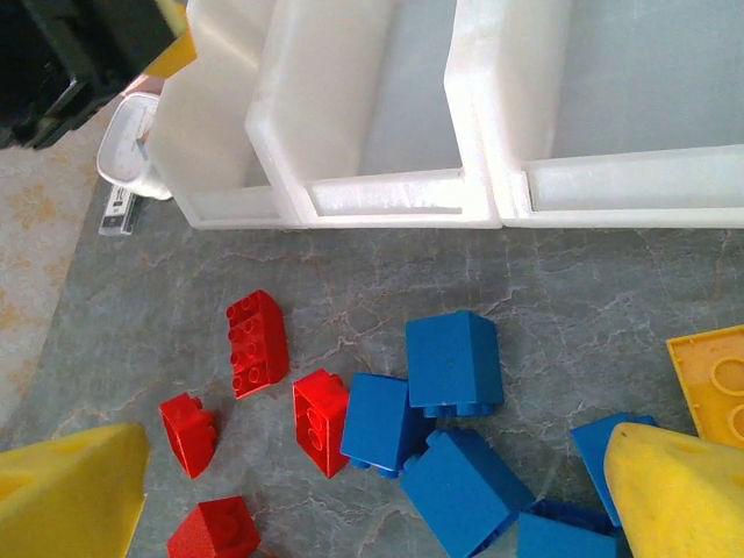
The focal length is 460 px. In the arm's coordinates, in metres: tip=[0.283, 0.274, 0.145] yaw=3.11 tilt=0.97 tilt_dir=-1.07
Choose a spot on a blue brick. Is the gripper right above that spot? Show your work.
Blue brick: at (466, 493)
Where the gripper would land: (558, 438)
Error right in the image ≈ -0.028 m
Error up in the image ≈ -0.020 m
Image right, in the arm's axes = (cos(yaw), sin(yaw)) = (cos(3.11), sin(3.11)) = (-1.000, 0.032)
Image up, in the arm's axes = (-sin(yaw), cos(yaw)) = (-0.032, -1.000)
Move = error right × image right + error up × image up = -0.028 × (-1.000, 0.032) + (-0.020) × (-0.032, -1.000) = (0.029, 0.019) m
Target = tip + move = (0.283, 0.274) + (0.029, 0.019) = (0.312, 0.293) m
Distance to move = √(0.029² + 0.019²) = 0.035 m
Lined up (within 0.02 m)? 0.035 ≥ 0.02, so no
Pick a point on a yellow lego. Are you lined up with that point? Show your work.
Yellow lego: at (709, 359)
Where the gripper would land: (558, 438)
Error right in the image ≈ 0.058 m
Error up in the image ≈ 0.026 m
Image right, in the arm's axes = (cos(yaw), sin(yaw)) = (cos(3.11), sin(3.11)) = (-1.000, 0.032)
Image up, in the arm's axes = (-sin(yaw), cos(yaw)) = (-0.032, -1.000)
Move = error right × image right + error up × image up = 0.058 × (-1.000, 0.032) + 0.026 × (-0.032, -1.000) = (-0.059, -0.024) m
Target = tip + move = (0.283, 0.274) + (-0.059, -0.024) = (0.224, 0.250) m
Distance to move = √((-0.059)² + (-0.024)²) = 0.064 m
Lined up (within 0.02 m)? 0.064 ≥ 0.02, so no
